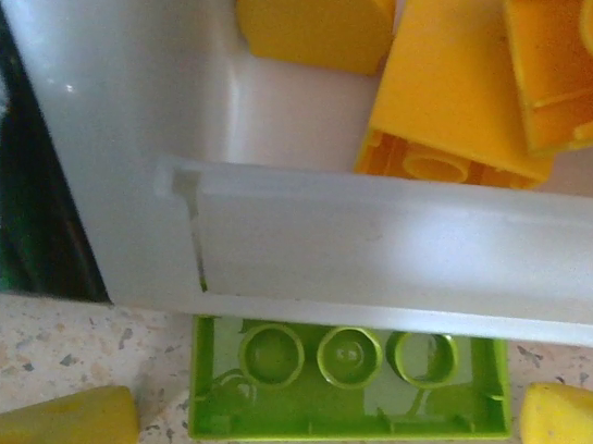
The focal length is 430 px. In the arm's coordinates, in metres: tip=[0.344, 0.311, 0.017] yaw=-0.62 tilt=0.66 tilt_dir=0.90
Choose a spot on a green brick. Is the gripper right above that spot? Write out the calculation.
Green brick: at (346, 382)
Going straight down, the gripper lands at: (326, 408)
Gap right in the picture ≈ 0.004 m
Gap up in the picture ≈ 0.007 m
Picture right, in the arm's axes = (cos(yaw), sin(yaw)) = (cos(-0.62), sin(-0.62)) = (0.814, -0.581)
Picture up, in the arm's axes = (-sin(yaw), cos(yaw)) = (0.581, 0.814)
Move = gap right × picture right + gap up × picture up = 0.004 × (0.814, -0.581) + 0.007 × (0.581, 0.814) = (0.007, 0.003) m
Goal = tip + move = (0.344, 0.311) + (0.007, 0.003) = (0.351, 0.314) m
Length of the move = √(0.007² + 0.003²) = 0.008 m
Lined up (within 0.02 m)? 0.008 < 0.02, so yes
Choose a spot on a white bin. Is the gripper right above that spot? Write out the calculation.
White bin: at (406, 246)
Going straight down, the gripper lands at: (326, 408)
Gap right in the picture ≈ 0.010 m
Gap up in the picture ≈ 0.028 m
Picture right, in the arm's axes = (cos(yaw), sin(yaw)) = (cos(-0.62), sin(-0.62)) = (0.814, -0.581)
Picture up, in the arm's axes = (-sin(yaw), cos(yaw)) = (0.581, 0.814)
Move = gap right × picture right + gap up × picture up = 0.010 × (0.814, -0.581) + 0.028 × (0.581, 0.814) = (0.024, 0.017) m
Goal = tip + move = (0.344, 0.311) + (0.024, 0.017) = (0.368, 0.328) m
Length of the move = √(0.024² + 0.017²) = 0.029 m
Lined up (within 0.02 m)? 0.029 ≥ 0.02, so no
